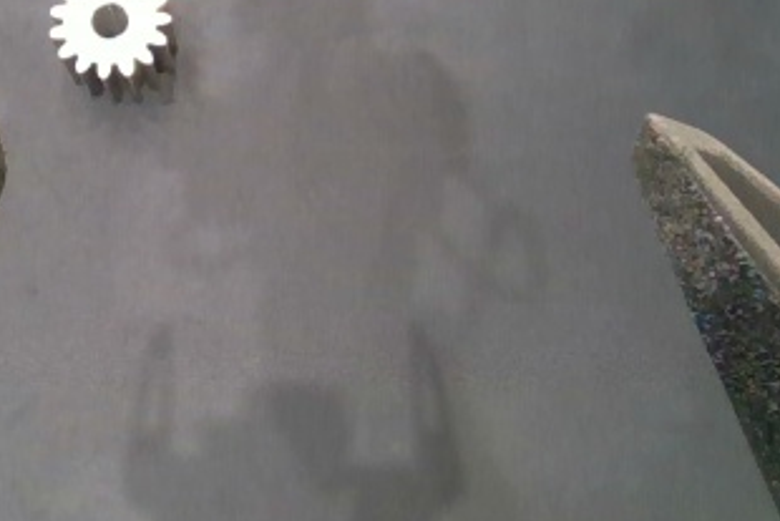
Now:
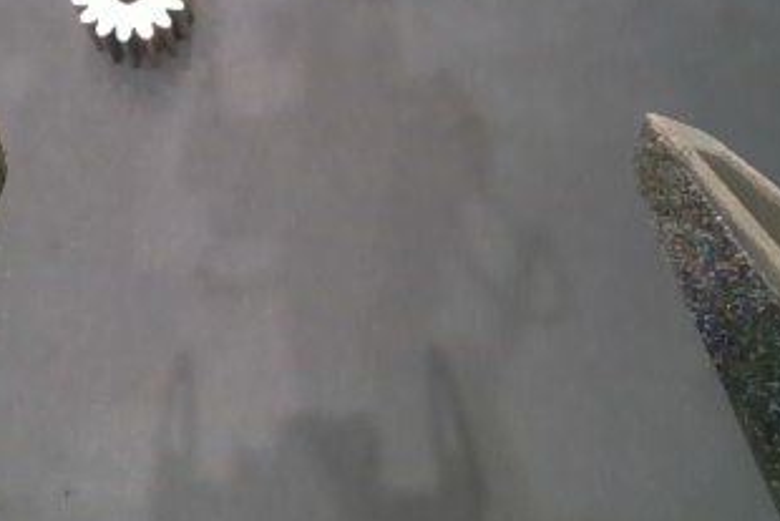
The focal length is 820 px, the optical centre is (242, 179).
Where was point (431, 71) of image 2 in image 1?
[424, 108]
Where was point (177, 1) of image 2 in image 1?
[160, 35]
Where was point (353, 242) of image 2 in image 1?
[343, 289]
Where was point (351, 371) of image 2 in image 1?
[341, 424]
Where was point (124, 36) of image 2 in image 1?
[104, 73]
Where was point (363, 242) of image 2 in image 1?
[354, 289]
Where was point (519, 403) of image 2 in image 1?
[513, 457]
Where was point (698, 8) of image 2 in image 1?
[697, 44]
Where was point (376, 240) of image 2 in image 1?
[367, 286]
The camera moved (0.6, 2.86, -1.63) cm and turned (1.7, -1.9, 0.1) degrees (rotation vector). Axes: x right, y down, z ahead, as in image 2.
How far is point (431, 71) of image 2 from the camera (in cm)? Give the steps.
Same point in image 1: (424, 108)
Lens distortion: small
With the camera's turn undone = (424, 108) rotated by (-1.7, 1.9, -0.1) degrees = (452, 132)
Disparity in y = 132 − 71 = 61 px
Pixels from centre = 132 − 179 = -47 px
Depth = (focal length × move down − pixels from centre × move ahead) ÷ disparity = (820 × 2.86 − (-47) × (-1.63)) ÷ 61 = (2345.2 − 76.61) ÷ 61 = 2268.59 ÷ 61 = 37.2 cm
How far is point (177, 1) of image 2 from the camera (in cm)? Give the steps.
Same point in image 1: (160, 35)
Lens distortion: small
With the camera's turn undone = (160, 35) rotated by (-1.7, 1.9, -0.1) degrees = (187, 60)
Disparity in y = 60 − 1 = 59 px
Pixels from centre = 60 − 179 = -119 px
Depth = (focal length × move down − pixels from centre × move ahead) ÷ disparity = (820 × 2.86 − (-119) × (-1.63)) ÷ 59 = (2345.2 − 193.97) ÷ 59 = 2151.23 ÷ 59 = 36.5 cm
